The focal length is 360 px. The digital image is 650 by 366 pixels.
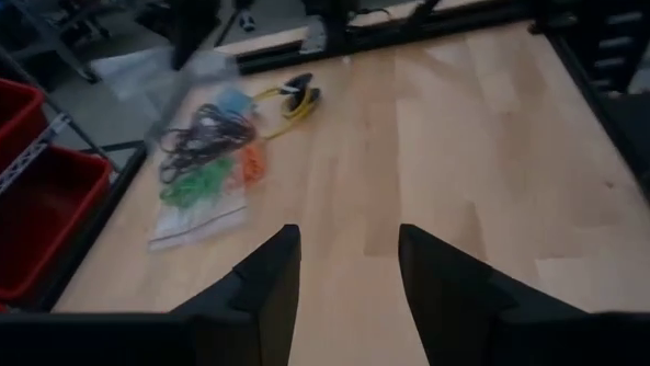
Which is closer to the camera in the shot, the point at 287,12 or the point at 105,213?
the point at 105,213

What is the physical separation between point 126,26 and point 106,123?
6.474ft

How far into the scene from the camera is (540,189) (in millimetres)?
406

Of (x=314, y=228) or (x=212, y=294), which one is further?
(x=314, y=228)

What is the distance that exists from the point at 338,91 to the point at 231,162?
24.2 centimetres

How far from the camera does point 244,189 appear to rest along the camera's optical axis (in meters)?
0.539

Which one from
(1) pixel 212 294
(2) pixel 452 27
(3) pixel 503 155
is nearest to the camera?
(1) pixel 212 294

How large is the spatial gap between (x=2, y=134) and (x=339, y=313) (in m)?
1.192

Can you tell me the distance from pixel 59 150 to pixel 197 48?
1.242m

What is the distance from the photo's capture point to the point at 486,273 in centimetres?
7.5

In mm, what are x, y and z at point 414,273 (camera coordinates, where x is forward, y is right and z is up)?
(93, 23, -24)

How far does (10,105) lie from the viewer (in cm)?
113.6

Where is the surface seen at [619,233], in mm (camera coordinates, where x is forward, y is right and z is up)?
(350, 291, -50)

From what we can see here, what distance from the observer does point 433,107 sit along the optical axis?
55.0cm

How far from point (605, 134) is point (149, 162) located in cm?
71.3

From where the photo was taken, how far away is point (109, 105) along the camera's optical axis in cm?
264.2

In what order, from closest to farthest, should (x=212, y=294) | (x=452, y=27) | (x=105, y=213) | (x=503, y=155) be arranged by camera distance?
(x=212, y=294) < (x=503, y=155) < (x=105, y=213) < (x=452, y=27)

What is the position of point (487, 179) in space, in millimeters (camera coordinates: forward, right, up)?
(435, 198, 5)

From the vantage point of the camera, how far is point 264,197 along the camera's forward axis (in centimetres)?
51.7

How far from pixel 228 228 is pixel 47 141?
1.085 m

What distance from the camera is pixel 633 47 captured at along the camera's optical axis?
63.6 centimetres

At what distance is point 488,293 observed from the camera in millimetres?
66

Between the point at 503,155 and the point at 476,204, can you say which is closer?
the point at 476,204
